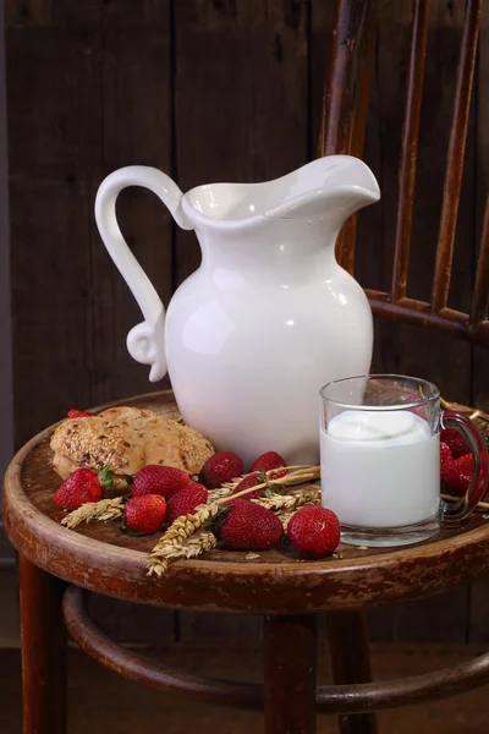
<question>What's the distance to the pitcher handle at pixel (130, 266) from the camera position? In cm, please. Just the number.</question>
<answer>129.6</answer>
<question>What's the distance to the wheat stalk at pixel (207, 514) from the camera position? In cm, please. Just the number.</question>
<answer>105.8</answer>
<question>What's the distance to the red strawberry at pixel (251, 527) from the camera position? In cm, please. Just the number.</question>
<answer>103.7</answer>
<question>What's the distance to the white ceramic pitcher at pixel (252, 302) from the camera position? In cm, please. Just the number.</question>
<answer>118.8</answer>
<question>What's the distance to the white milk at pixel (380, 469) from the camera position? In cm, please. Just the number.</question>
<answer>105.3</answer>
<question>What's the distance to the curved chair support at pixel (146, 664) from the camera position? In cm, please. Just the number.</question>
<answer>112.5</answer>
